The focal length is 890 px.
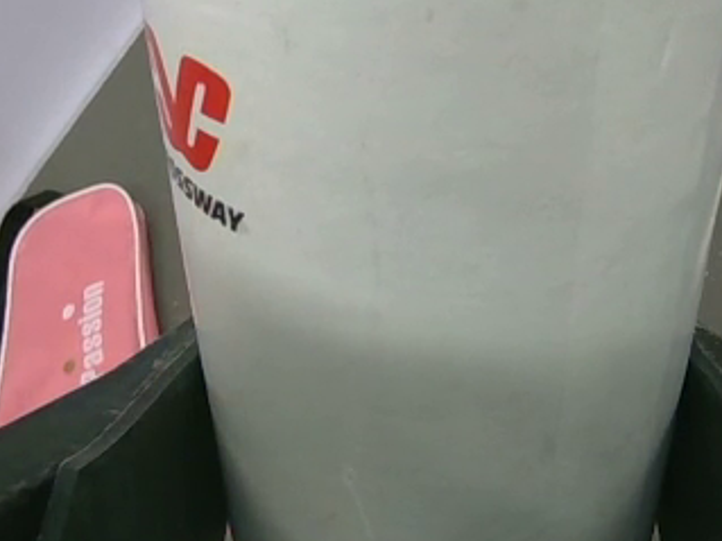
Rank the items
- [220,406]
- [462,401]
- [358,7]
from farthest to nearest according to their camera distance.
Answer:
[220,406] → [462,401] → [358,7]

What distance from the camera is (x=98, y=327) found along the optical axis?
1.809 ft

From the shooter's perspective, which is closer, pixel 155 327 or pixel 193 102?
pixel 193 102

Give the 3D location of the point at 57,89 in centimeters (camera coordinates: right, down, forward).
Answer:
(-24.3, -14.6, 72.4)

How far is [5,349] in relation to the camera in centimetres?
58.9

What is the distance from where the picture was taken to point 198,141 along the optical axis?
8.4cm

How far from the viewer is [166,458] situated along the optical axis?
107 mm

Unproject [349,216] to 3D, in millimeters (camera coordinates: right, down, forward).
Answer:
(-1, -5, 78)

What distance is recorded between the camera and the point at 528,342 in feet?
0.272

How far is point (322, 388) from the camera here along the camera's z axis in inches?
3.56

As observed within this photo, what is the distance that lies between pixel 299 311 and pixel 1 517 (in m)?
0.030

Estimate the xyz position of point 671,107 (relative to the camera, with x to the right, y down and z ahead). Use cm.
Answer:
(2.7, -1.4, 7.4)

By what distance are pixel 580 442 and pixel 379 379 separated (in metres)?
0.023

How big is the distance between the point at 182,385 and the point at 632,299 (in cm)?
5.7

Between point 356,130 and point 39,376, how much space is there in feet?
1.741

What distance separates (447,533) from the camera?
97 mm

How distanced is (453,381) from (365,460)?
0.048 feet

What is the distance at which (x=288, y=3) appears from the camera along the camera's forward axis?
69 millimetres

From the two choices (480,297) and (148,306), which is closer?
(480,297)

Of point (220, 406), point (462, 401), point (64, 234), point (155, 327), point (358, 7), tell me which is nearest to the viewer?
point (358, 7)

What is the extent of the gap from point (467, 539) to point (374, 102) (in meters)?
0.051

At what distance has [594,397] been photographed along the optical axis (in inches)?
3.52

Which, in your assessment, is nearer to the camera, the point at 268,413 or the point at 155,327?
the point at 268,413
